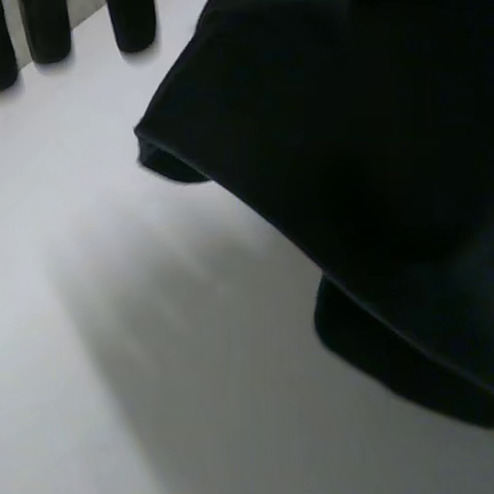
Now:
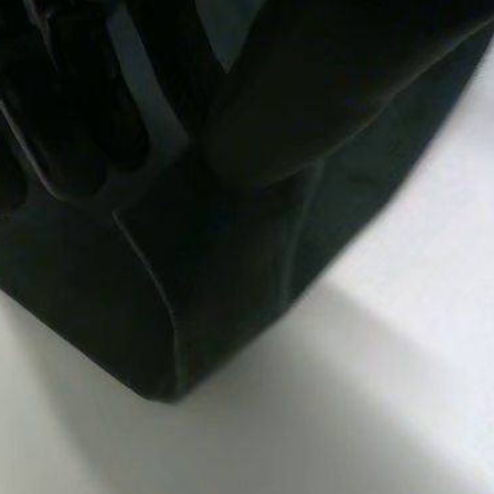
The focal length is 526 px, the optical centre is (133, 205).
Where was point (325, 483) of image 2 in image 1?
out of view
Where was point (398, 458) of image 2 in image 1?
out of view
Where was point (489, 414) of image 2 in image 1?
out of view
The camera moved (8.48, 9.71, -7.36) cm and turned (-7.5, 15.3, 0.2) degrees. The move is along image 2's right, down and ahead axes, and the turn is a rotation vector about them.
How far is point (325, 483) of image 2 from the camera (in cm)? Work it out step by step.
Same point in image 1: out of view, so can't triangulate
Estimated depth ≈ 15.1 cm
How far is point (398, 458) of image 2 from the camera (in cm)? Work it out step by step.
Same point in image 1: out of view, so can't triangulate
Estimated depth ≈ 15.2 cm
